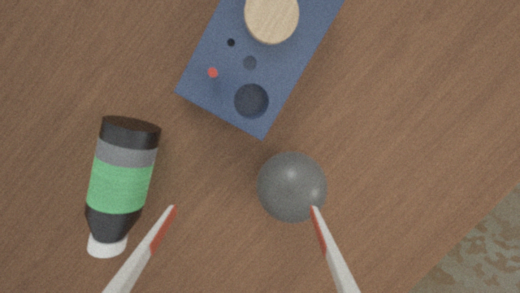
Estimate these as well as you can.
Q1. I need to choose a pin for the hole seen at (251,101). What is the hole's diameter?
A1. About 3 centimeters

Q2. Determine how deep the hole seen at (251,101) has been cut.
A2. About 2 centimeters

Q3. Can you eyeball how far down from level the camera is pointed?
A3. About 74°

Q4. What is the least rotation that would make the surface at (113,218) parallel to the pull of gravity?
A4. About 72°

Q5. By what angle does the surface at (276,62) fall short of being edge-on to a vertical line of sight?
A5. About 90°

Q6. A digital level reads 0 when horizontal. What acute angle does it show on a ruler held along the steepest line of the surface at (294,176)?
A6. About 39°

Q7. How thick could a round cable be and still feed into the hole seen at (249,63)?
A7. About 1 centimeter

